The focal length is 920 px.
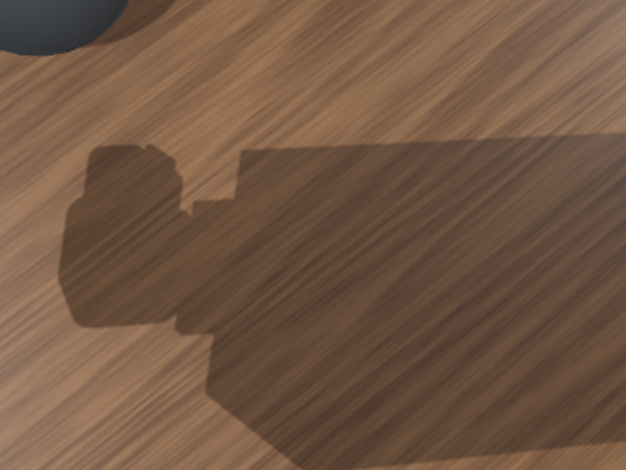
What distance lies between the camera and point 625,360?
0.731 ft

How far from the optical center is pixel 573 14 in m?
0.221

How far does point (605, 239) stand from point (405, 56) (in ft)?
0.212

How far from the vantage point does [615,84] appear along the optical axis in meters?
0.223

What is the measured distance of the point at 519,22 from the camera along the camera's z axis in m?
0.217

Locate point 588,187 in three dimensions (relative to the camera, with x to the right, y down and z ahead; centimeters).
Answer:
(6.4, -1.1, 22.1)

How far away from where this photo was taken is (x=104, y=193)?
0.190 m

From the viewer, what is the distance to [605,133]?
8.75 inches

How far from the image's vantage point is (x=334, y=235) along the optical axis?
20.4cm

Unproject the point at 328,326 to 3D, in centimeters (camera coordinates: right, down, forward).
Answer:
(0.3, 2.0, 20.3)

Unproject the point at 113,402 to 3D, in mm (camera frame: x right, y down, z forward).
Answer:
(-42, 35, 190)

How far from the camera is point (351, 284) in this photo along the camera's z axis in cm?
20.5

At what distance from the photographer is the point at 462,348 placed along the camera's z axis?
211mm
